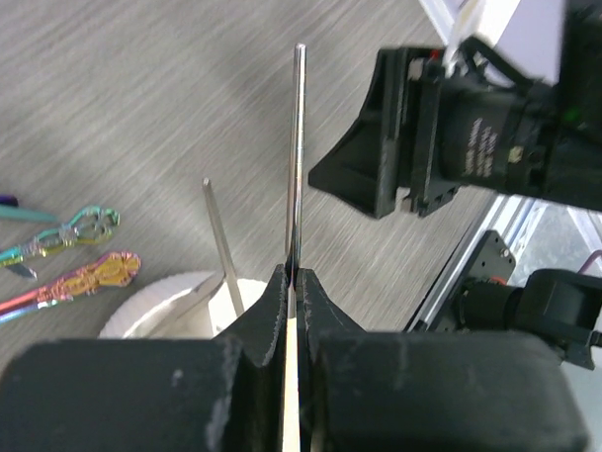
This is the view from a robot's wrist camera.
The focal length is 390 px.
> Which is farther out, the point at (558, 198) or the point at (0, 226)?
the point at (0, 226)
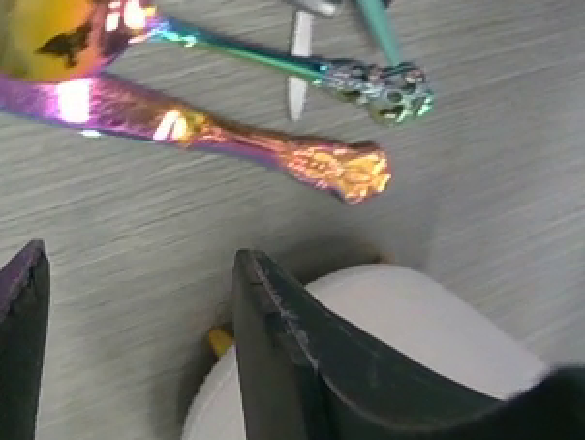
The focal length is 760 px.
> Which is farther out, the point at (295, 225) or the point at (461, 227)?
the point at (461, 227)
